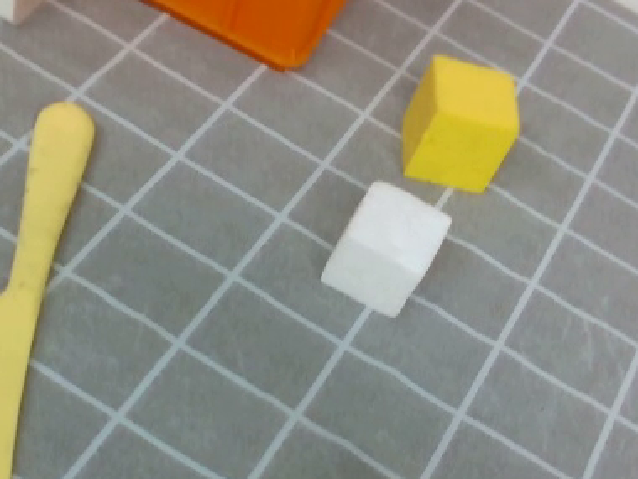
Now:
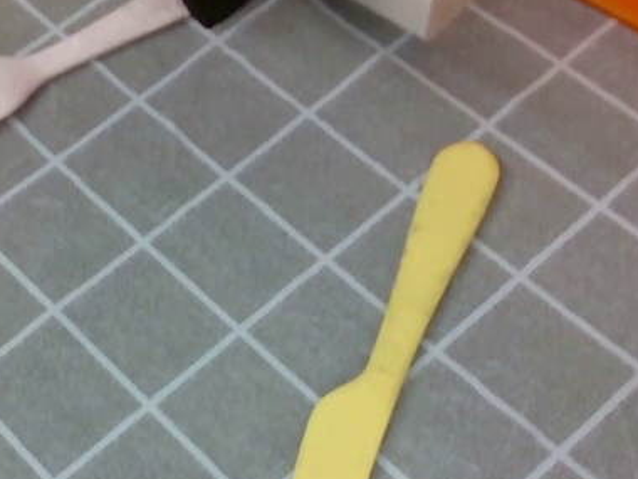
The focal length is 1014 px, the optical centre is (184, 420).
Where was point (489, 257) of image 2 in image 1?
[97, 196]
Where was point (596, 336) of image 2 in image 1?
[192, 253]
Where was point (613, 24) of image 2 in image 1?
[166, 17]
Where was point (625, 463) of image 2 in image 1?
[230, 345]
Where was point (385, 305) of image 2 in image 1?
[15, 236]
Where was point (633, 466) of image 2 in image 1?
[236, 347]
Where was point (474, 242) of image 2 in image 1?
[83, 184]
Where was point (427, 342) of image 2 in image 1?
[57, 264]
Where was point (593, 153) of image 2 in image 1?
[166, 115]
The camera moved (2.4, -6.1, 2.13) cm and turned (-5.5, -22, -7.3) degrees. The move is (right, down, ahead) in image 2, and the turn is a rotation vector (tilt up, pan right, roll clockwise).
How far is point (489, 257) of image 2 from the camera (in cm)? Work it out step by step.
Match in image 1: (97, 196)
Lens distortion: small
With the camera's turn undone = (97, 196) rotated by (5.5, 22, 7.3) degrees = (537, 93)
Disparity in y = 93 - 257 = -164 px
Pixels from centre = 93 - 420 = -327 px
Depth = (focal length * move down - pixels from centre * move ahead) / disparity = (1014 * (-6.1) - (-327) * 2.13) / (-164) = (-6185.4 - (-696.51)) / (-164) = -5488.89 / (-164) = 33.5 cm
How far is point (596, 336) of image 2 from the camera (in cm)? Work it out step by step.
Match in image 1: (192, 253)
Lens distortion: small
With the camera's turn undone = (192, 253) rotated by (5.5, 22, 7.3) degrees = (639, 160)
Disparity in y = 160 - 336 = -176 px
Pixels from centre = 160 - 420 = -260 px
Depth = (focal length * move down - pixels from centre * move ahead) / disparity = (1014 * (-6.1) - (-260) * 2.13) / (-176) = (-6185.4 - (-553.8)) / (-176) = -5631.6 / (-176) = 32.0 cm
